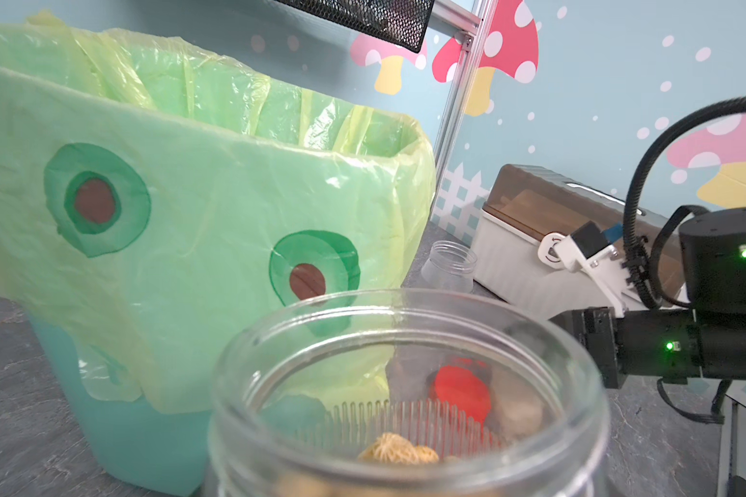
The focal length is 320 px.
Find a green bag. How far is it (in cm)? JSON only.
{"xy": [160, 194], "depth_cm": 10.9}
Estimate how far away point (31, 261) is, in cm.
12.7
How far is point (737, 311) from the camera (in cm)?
23.5
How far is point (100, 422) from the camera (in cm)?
19.0
